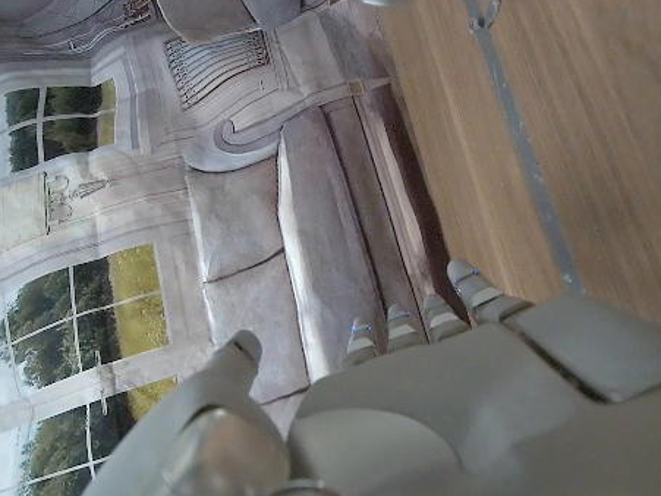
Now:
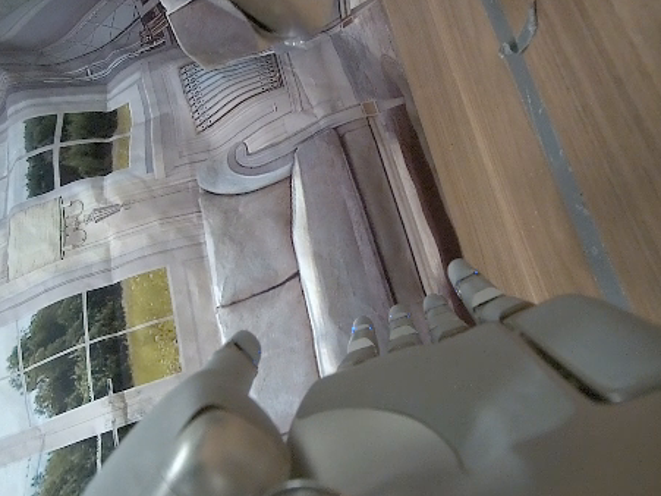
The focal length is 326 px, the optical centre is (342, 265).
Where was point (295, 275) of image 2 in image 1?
[280, 251]
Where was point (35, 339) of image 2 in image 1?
[23, 313]
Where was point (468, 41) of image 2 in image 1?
[444, 18]
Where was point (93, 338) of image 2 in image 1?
[80, 311]
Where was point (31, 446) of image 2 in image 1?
[21, 416]
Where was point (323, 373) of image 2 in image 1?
[306, 344]
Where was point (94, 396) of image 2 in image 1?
[83, 367]
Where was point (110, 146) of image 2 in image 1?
[95, 121]
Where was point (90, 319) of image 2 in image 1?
[77, 292]
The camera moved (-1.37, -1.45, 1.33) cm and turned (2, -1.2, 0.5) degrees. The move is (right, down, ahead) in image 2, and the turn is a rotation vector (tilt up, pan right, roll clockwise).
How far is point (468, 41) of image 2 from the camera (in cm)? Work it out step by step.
Match in image 1: (444, 18)
Lens distortion: small, but non-square pixels can throw off triangulation
Depth ≈ 28.8 cm
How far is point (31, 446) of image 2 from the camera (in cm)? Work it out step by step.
Match in image 1: (21, 416)
Lens distortion: small, but non-square pixels can throw off triangulation
Depth ≈ 48.1 cm
